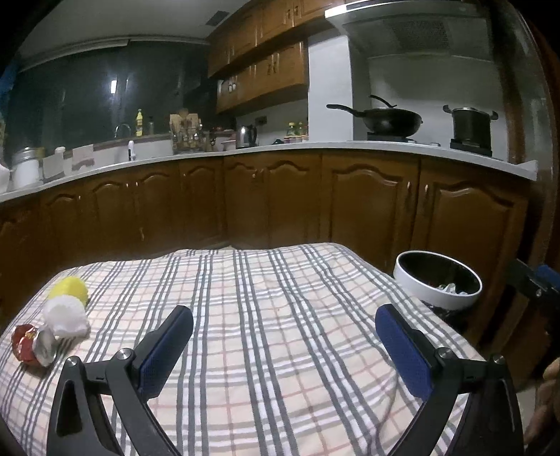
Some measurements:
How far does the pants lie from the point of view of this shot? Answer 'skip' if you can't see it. skip
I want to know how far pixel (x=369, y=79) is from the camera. around 1298 mm
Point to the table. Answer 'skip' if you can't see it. (x=281, y=356)
